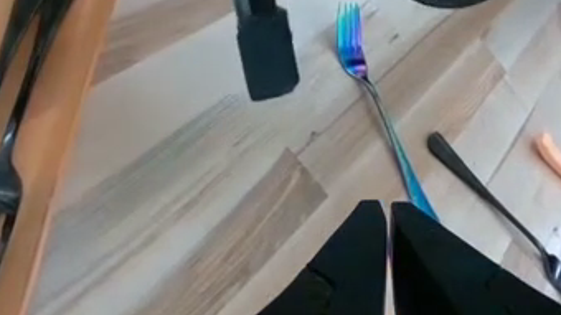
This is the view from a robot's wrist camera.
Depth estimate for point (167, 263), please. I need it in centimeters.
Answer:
27.7
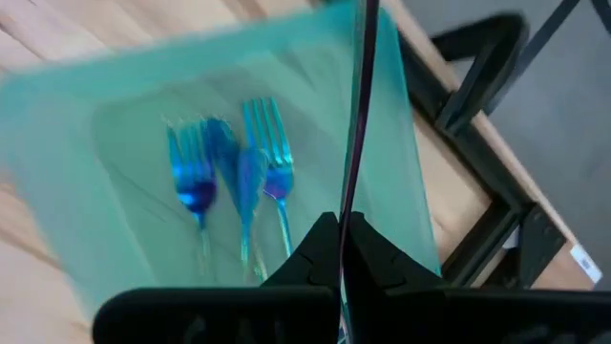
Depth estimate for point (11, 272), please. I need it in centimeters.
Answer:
18.4
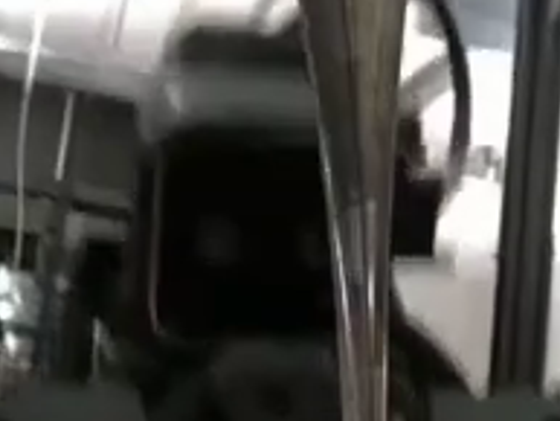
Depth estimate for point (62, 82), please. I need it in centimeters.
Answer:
508.6
